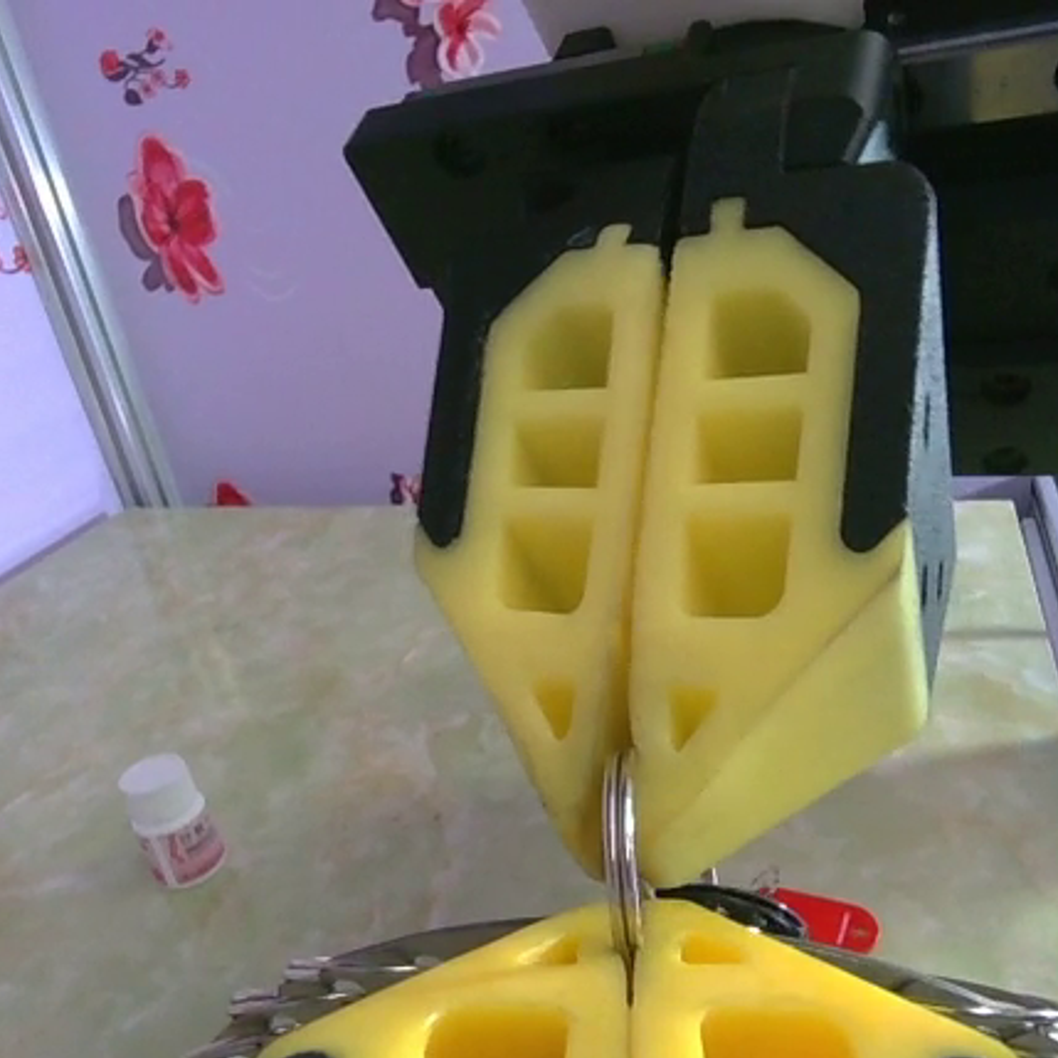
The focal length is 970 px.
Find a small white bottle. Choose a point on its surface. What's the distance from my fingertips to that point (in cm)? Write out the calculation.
Where the fingertips would meet: at (632, 894), depth ≈ 9.5 cm
Small white bottle: at (181, 839), depth ≈ 39.0 cm
Ahead = object depth - fingertip depth = 39.0 - 9.5 = 29.5 cm
Right of the fingertips ≈ -17.9 cm
Down from the fingertips ≈ 7.1 cm
Total distance = √(ahead² + right² + down²) = √(29.5² + (-17.9)² + 7.1²) = 35.2 cm
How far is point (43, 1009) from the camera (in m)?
0.352
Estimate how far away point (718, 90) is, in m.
0.107
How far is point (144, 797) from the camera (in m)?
0.379
